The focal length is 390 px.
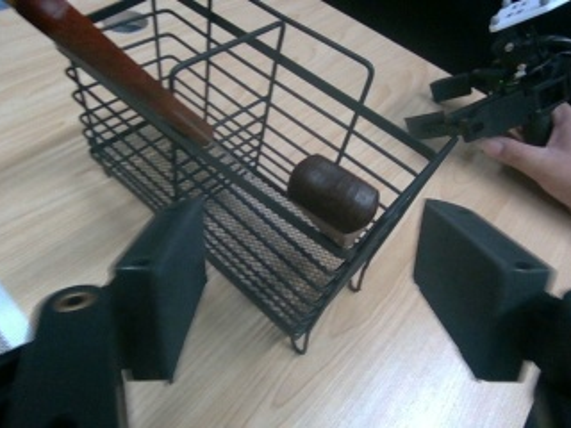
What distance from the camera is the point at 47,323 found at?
61mm

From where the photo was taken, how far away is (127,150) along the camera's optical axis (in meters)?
0.320

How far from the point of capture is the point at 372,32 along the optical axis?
51.4 cm

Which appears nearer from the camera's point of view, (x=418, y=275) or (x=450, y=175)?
(x=418, y=275)

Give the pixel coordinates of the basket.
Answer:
[256, 88]

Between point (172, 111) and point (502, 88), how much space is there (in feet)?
1.016

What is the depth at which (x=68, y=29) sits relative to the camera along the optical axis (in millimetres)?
94

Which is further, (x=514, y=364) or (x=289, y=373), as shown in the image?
(x=289, y=373)

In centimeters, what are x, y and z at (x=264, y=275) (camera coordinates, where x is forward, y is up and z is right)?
(27.8, -4.4, -1.5)

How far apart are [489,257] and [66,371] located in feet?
0.245

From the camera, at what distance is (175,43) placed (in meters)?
0.424

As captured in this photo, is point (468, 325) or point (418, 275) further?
point (418, 275)

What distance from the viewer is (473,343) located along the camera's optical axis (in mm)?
81

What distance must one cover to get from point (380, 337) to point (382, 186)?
0.469 feet

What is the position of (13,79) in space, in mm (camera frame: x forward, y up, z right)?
(349, 124, -251)

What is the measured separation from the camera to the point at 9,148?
30.3cm

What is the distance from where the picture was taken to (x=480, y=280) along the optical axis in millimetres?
78

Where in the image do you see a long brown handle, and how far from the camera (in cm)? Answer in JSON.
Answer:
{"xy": [107, 61], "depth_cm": 10.9}

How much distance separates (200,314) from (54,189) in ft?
0.495
